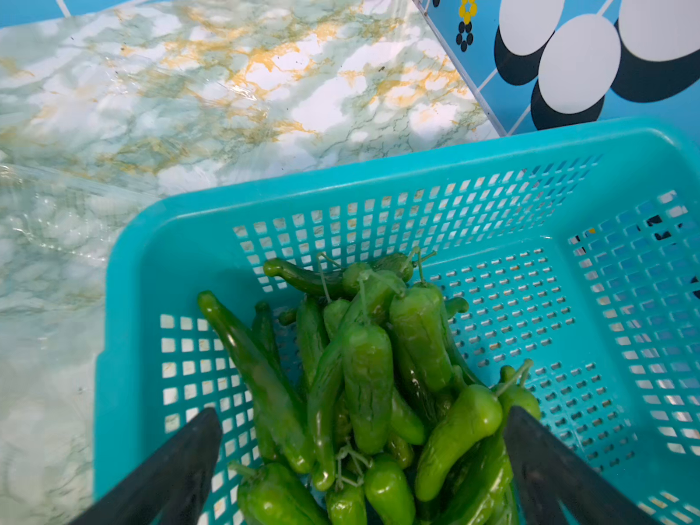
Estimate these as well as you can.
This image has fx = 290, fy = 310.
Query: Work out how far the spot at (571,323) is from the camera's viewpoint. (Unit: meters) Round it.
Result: 0.25 meters or so.
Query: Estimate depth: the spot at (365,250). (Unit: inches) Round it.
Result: About 8 inches from the camera.
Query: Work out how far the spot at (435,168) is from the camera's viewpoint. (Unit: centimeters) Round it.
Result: It's roughly 16 centimeters from the lens.
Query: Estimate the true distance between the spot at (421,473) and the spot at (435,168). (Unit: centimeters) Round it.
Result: 15 centimeters or so.
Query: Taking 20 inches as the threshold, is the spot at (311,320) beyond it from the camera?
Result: no
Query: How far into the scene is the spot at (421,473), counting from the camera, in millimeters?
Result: Its depth is about 147 millimeters.
